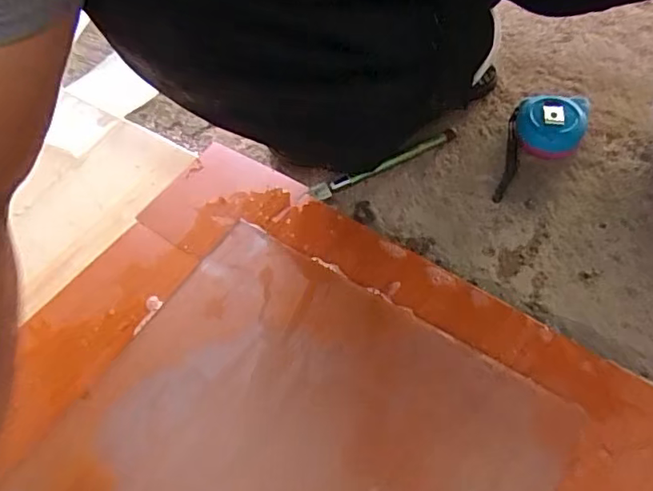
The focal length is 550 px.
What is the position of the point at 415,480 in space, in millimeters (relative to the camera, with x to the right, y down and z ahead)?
(59, 156, 359)

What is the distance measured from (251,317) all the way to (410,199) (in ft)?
0.637

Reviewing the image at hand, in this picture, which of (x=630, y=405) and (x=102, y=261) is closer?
(x=630, y=405)

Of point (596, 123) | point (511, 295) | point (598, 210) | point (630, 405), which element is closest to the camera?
point (630, 405)

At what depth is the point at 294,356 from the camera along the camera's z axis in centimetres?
41.6

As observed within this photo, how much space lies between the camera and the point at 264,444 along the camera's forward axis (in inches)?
15.17

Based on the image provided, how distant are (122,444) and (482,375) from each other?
0.851 feet

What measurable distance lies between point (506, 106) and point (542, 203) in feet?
0.446

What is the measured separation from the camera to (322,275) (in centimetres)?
45.3

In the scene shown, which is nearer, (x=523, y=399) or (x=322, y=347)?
(x=523, y=399)

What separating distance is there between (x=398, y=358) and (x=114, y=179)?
33.4cm

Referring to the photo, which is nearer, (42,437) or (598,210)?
(42,437)

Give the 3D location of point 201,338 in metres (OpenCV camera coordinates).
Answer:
(-0.096, 0.072, 0.434)

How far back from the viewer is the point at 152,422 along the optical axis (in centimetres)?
40.1

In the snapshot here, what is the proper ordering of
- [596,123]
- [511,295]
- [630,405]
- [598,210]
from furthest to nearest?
[596,123], [598,210], [511,295], [630,405]

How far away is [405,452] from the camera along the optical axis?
370 millimetres

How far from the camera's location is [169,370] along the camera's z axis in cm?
42.2

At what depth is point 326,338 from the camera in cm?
42.1

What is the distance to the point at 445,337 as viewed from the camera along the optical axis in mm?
414

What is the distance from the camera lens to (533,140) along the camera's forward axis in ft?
1.746

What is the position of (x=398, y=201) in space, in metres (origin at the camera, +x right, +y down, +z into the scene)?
(0.069, -0.042, 0.530)

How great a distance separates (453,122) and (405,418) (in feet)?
1.085

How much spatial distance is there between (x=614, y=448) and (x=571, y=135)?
0.981 ft
